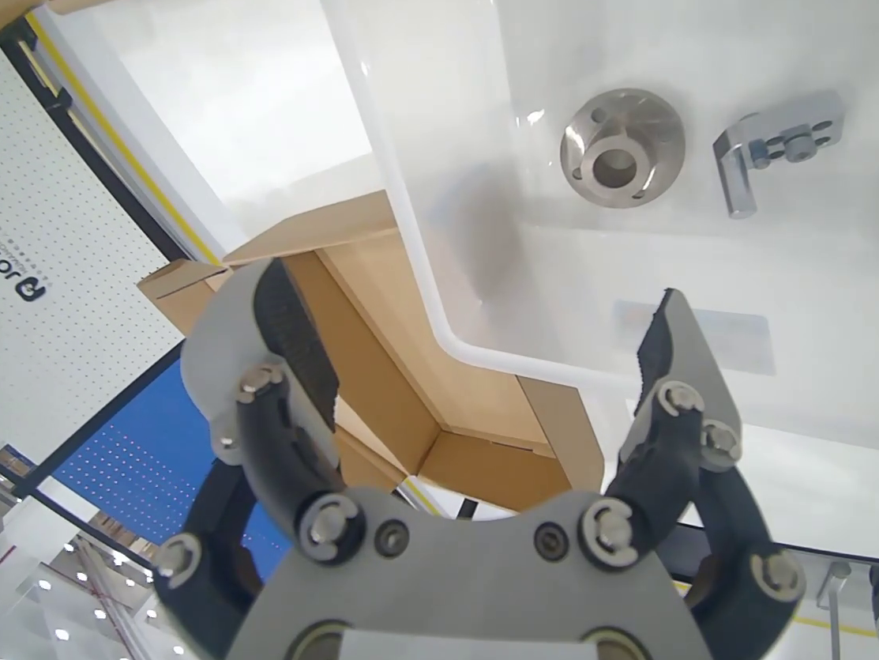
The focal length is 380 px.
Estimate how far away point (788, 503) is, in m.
0.286
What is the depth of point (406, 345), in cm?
36.1
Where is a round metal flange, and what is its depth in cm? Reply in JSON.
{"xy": [621, 146], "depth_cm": 16.4}
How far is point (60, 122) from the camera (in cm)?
145.1
